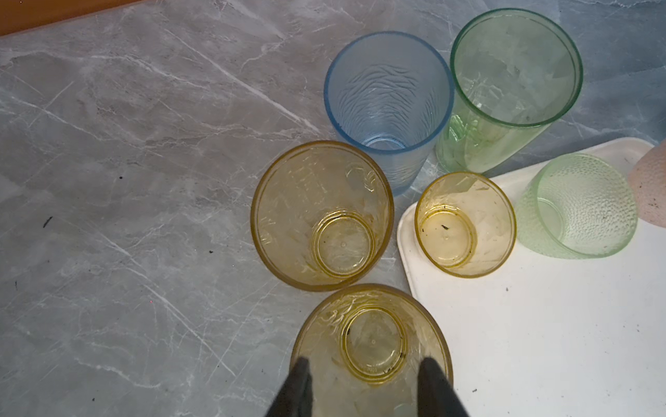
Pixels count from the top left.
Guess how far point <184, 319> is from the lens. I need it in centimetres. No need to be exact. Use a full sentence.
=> Point <184, 319> is at a depth of 35 cm.
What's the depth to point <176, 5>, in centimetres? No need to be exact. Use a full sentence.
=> By my estimate, point <176, 5> is 43 cm from the camera.
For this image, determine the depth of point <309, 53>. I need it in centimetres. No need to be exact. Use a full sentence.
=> The distance from the camera to point <309, 53> is 39 cm.
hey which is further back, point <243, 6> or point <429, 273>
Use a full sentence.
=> Of the two, point <243, 6> and point <429, 273>, the farther is point <243, 6>.
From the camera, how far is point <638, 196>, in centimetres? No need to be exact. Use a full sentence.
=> From the lens, point <638, 196> is about 24 cm away.
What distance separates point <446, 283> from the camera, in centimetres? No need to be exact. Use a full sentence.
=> Seen from the camera, point <446, 283> lies at a depth of 32 cm.
